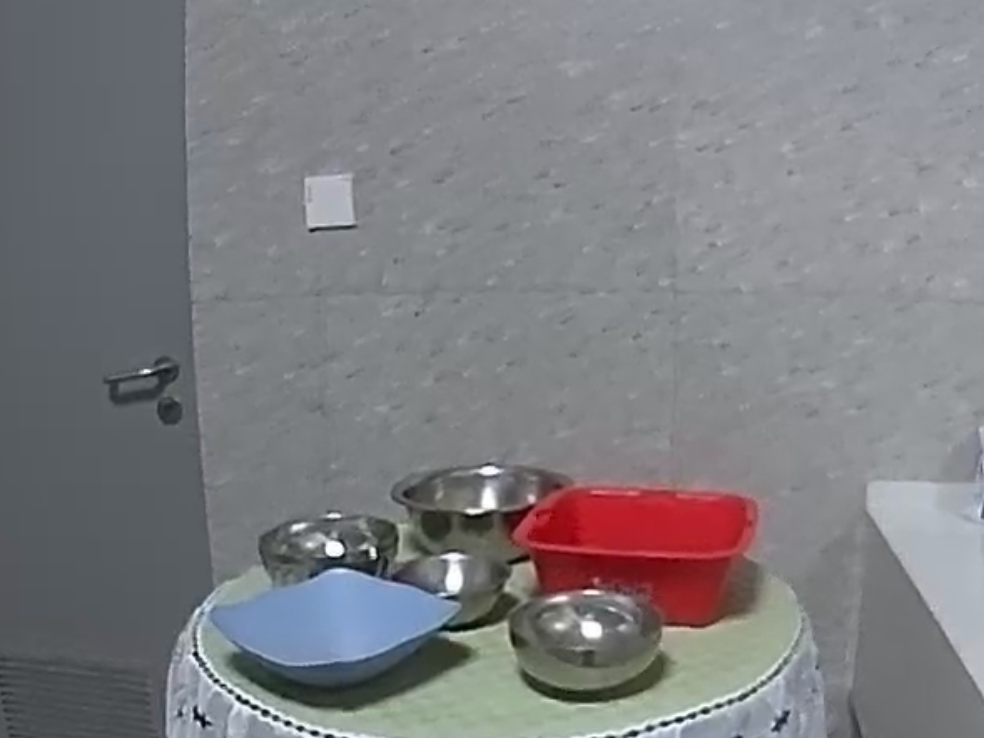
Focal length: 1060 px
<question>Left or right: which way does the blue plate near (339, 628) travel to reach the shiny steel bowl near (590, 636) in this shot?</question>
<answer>right</answer>
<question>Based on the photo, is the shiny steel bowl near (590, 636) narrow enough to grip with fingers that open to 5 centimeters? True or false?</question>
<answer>false</answer>
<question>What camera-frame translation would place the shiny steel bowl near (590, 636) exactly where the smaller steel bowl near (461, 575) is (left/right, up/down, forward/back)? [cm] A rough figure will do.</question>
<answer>left 11 centimeters, up 4 centimeters, forward 16 centimeters</answer>
